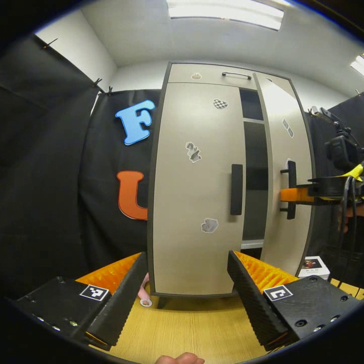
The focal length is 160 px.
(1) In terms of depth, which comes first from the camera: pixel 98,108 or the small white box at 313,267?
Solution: The closer one is the small white box at 313,267.
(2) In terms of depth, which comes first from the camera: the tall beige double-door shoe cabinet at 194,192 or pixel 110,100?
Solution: The closer one is the tall beige double-door shoe cabinet at 194,192.
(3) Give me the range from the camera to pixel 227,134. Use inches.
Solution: Maybe 17.0 inches.
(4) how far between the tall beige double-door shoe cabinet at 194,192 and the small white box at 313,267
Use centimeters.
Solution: I get 75.9 centimeters.
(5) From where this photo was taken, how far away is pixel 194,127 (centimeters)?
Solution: Estimated at 43.7 centimeters.
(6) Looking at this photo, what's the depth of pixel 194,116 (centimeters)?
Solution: I'd estimate 44.1 centimeters.
